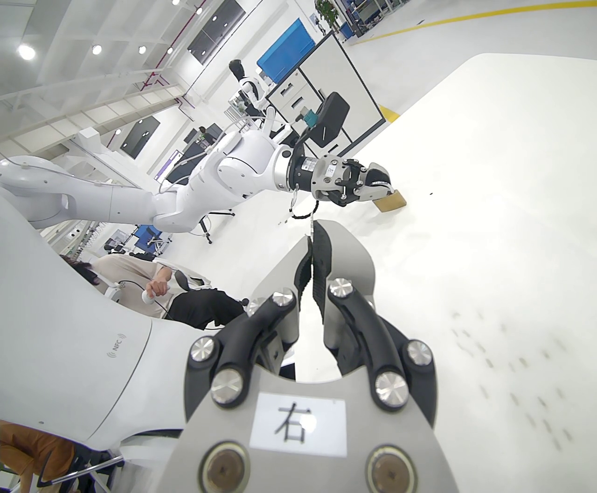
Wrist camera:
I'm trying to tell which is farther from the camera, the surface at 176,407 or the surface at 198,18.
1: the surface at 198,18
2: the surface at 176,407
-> 1
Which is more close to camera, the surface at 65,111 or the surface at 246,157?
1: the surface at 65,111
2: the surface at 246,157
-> 2
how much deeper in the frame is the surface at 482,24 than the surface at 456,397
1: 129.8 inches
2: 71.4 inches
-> 2
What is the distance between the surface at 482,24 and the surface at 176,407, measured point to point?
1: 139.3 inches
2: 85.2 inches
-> 1
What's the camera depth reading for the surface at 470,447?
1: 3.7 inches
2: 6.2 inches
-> 2
